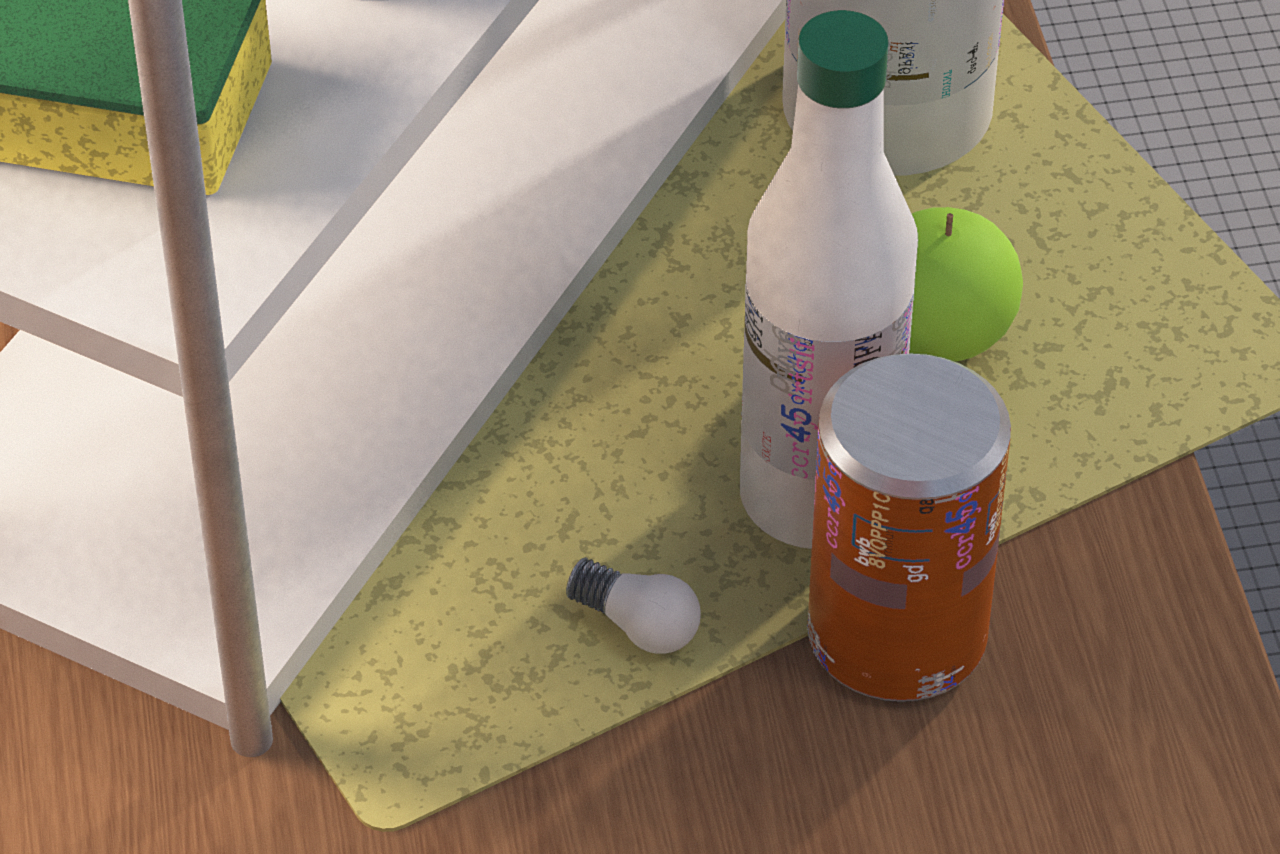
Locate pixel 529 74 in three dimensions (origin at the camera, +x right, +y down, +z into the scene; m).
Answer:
(-0.046, -0.146, 1.549)

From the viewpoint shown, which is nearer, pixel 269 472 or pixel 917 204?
pixel 269 472

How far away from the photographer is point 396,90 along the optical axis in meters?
1.283

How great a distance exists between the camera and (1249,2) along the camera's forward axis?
2920 mm

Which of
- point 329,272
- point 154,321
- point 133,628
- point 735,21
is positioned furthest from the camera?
point 735,21

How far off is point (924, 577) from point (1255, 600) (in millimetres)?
1274

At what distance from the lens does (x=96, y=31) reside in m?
1.244

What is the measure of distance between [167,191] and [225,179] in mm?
131

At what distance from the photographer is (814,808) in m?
1.324

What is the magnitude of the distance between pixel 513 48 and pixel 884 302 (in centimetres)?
31.1

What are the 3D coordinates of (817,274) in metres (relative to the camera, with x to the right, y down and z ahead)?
(0.061, -0.053, 1.292)

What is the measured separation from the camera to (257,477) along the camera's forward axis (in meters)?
1.404

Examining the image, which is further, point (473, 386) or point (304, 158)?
point (473, 386)

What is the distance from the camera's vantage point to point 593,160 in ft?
4.974

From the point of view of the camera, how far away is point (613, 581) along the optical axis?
4.463 feet

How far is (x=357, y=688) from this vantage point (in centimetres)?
135.6

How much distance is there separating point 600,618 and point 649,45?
295 millimetres
